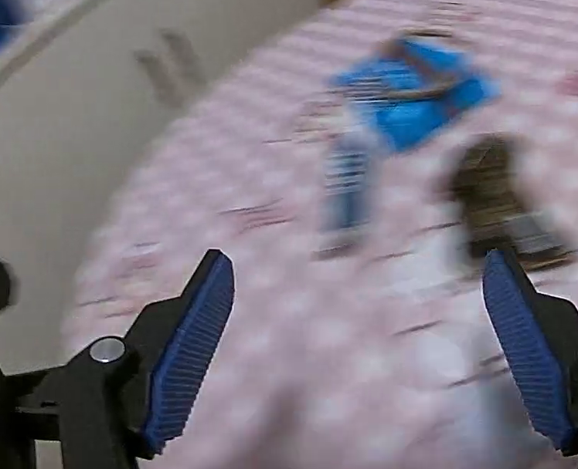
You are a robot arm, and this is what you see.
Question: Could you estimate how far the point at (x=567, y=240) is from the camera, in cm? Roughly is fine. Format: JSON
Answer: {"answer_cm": 17}

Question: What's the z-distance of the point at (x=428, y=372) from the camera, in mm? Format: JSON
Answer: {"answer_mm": 166}

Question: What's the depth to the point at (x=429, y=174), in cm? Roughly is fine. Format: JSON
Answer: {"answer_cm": 23}

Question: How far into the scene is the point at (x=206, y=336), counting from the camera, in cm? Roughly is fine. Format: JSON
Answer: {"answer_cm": 11}

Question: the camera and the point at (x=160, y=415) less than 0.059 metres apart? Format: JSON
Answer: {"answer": false}

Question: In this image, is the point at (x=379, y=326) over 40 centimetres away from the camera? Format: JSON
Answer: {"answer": false}

